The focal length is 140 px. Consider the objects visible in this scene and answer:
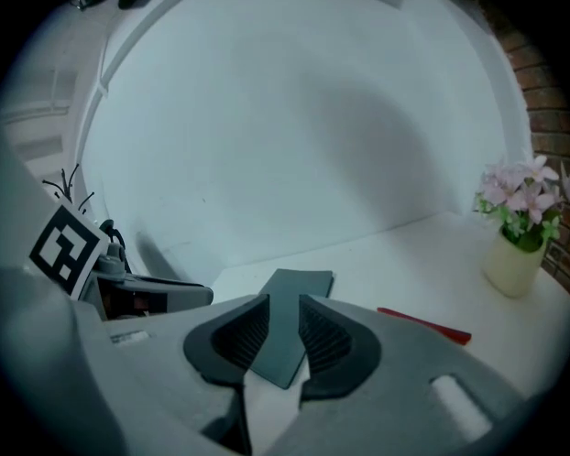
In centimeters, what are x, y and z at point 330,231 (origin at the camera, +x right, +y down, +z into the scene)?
(12.8, 0.9, 38.2)

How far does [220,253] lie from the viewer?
486 millimetres

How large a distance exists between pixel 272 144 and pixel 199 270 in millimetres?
589

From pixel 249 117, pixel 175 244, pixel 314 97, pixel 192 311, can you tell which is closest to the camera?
pixel 192 311

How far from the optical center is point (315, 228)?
0.386 metres

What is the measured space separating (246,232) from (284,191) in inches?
6.92

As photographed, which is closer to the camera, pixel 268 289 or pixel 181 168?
pixel 268 289

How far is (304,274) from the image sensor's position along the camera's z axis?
32.3 centimetres

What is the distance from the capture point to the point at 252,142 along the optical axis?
325 millimetres

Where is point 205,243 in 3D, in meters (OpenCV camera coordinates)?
(-0.300, 0.059, 0.483)

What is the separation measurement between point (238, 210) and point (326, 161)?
0.283 metres

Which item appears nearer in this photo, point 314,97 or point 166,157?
point 314,97

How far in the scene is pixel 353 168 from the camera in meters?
0.311

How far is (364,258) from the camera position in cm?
29.4

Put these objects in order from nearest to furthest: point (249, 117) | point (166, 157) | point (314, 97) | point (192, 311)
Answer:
point (192, 311) < point (314, 97) < point (249, 117) < point (166, 157)

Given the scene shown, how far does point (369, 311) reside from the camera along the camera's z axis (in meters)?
0.072

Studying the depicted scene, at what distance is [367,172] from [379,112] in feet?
0.536

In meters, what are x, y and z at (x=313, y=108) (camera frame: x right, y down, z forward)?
(0.071, -0.291, 0.270)

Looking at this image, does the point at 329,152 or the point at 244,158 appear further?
the point at 244,158

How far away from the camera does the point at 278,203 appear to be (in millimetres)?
378

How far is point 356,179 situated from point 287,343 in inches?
14.91

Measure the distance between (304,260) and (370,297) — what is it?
0.200 m

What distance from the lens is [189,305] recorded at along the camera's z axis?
0.118 meters
